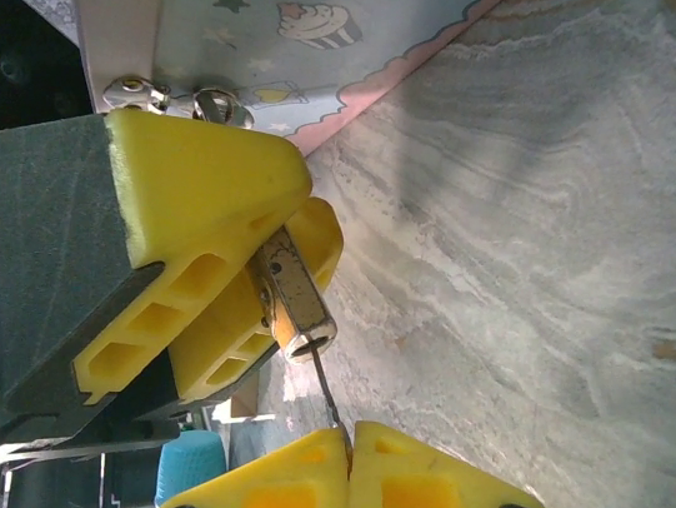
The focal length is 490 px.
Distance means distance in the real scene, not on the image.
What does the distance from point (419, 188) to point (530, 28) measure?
0.04 meters

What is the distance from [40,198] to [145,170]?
0.02 metres

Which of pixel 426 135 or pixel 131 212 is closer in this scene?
pixel 131 212

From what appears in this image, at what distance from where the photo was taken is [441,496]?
0.231 feet

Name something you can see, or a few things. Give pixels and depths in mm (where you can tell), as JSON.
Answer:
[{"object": "brass padlock", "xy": [291, 295], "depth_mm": 100}, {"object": "thin silvery key", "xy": [331, 408]}]

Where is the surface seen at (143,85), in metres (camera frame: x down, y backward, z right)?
(-0.039, -0.115, -0.046)

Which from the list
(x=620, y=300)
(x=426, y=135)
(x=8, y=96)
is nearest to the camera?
(x=620, y=300)

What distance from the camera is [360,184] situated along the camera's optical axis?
5.79 inches

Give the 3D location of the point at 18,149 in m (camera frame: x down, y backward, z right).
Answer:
(-0.021, -0.099, -0.065)

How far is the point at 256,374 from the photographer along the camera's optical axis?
0.826 feet

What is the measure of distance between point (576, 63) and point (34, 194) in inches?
3.91

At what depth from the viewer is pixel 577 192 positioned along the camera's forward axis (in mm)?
74

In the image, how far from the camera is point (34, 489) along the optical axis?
34.3 cm

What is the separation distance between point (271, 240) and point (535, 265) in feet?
0.17

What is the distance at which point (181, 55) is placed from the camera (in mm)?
103

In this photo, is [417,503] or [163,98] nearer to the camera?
[417,503]

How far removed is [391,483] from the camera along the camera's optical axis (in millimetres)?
70

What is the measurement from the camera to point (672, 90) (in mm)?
62
